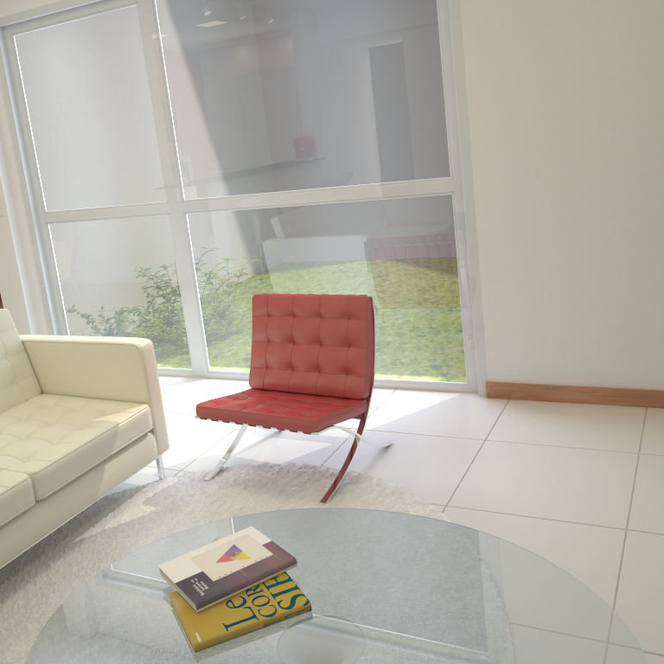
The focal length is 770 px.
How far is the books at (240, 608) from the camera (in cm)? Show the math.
Edge pixels: (180, 623), (295, 583)
Physical span ≈ 33.4 cm
Span in pixels = √((295 − 180)² + (623 − 583)²) = 122 px
Distance from the camera = focal length × physical span ÷ span in pixels = 770 × 33.4 ÷ 122 = 210.8 cm
